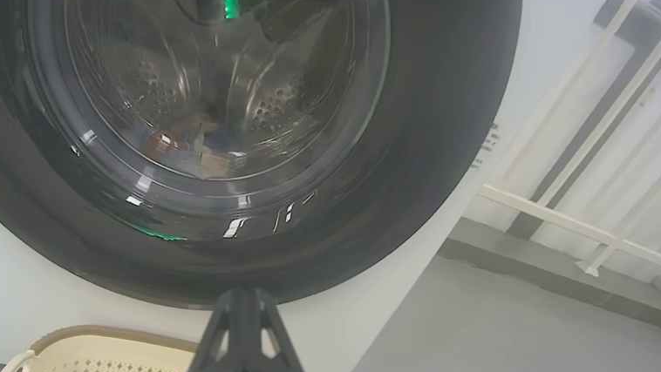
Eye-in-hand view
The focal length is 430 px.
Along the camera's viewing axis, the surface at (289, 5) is 15.1 in out.
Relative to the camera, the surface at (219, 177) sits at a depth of 17.2 in.
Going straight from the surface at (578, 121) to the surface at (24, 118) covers 64.6 in.
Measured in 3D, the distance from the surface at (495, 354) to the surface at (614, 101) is 38.0 in.
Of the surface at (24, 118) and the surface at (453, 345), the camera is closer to the surface at (24, 118).
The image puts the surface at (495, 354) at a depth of 42.8 in.
